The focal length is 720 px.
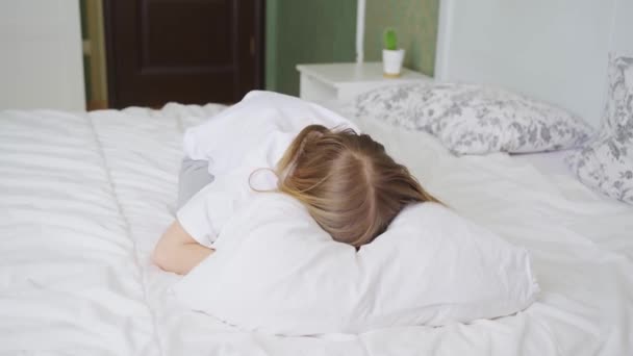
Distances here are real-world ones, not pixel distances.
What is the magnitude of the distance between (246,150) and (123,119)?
0.82m

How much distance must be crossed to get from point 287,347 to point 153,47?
349 centimetres

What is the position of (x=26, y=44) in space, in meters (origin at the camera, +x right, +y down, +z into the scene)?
(-1.38, -0.63, 3.40)

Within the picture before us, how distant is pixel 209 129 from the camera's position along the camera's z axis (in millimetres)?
1593

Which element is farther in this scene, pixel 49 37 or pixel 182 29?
pixel 182 29

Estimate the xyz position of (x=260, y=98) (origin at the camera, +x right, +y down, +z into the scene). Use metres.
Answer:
(-0.13, -0.18, 1.62)

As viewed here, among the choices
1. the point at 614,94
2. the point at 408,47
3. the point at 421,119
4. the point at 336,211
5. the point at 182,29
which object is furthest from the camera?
the point at 182,29

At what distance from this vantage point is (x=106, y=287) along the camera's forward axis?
107cm

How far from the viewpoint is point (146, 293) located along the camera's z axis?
1097 millimetres

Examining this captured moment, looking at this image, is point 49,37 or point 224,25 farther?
point 224,25

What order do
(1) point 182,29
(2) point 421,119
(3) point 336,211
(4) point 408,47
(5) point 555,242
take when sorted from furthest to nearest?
(1) point 182,29
(4) point 408,47
(2) point 421,119
(5) point 555,242
(3) point 336,211

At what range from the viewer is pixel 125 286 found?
110cm

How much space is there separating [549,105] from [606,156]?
43cm

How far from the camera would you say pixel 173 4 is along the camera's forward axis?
13.5 feet

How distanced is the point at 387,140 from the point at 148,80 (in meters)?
2.55

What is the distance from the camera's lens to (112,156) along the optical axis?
1.76m

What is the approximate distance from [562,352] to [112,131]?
1385 mm

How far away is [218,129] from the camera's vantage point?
1.58 m

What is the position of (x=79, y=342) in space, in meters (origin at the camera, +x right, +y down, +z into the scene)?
(-0.31, 0.21, 0.93)

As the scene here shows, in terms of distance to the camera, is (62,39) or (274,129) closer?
(274,129)

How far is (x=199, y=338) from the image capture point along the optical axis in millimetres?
951

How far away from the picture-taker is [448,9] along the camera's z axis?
2.64m

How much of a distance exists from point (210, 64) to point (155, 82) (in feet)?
1.15
